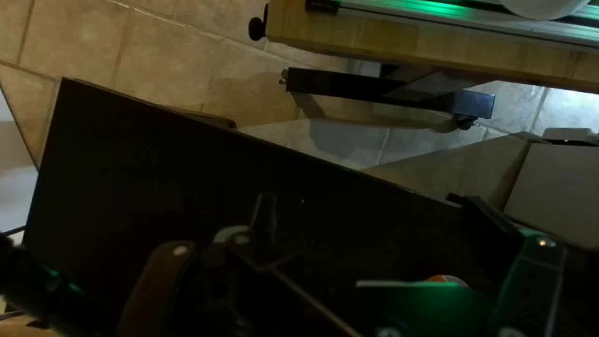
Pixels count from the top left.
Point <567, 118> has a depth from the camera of 1138mm.
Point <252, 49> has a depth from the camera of 1144mm.
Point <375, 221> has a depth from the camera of 428mm.
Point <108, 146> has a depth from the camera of 415mm.
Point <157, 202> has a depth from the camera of 422mm.
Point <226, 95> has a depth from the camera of 1158mm.
